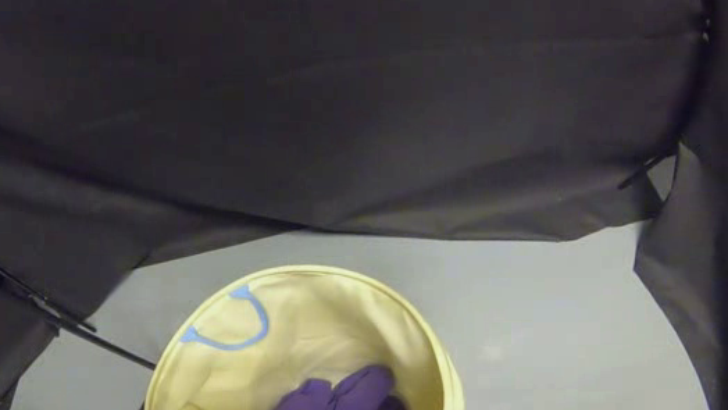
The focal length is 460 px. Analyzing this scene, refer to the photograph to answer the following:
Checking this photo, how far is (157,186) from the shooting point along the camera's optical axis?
771 millimetres

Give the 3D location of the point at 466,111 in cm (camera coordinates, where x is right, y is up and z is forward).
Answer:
(17.5, 16.4, 69.1)

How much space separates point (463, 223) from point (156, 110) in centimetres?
66.3

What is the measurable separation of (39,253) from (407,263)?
87.6 centimetres

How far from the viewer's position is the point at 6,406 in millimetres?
908

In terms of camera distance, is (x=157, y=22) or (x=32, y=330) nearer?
(x=157, y=22)

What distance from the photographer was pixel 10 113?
521 millimetres

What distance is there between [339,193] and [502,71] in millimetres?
411

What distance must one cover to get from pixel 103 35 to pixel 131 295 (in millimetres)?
902

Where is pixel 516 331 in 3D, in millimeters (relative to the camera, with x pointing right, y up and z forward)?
(337, -264, 854)

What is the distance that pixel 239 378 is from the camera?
616 millimetres

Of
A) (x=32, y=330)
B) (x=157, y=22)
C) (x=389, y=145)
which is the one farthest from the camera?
(x=32, y=330)

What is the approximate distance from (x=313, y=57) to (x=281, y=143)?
19.8cm

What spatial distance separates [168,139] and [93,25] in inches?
10.27

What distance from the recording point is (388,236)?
1055 millimetres

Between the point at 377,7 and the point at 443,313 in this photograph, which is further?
the point at 443,313

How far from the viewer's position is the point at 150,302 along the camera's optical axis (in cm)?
106.5

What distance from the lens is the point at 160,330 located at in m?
1.00

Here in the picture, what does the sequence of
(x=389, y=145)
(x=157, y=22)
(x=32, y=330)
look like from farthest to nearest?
(x=32, y=330), (x=389, y=145), (x=157, y=22)

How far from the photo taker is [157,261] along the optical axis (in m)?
1.14

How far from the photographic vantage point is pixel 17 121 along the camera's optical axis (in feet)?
1.77

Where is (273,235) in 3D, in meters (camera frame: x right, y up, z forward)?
(-0.235, -0.089, 1.126)

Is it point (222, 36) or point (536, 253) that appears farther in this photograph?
point (536, 253)
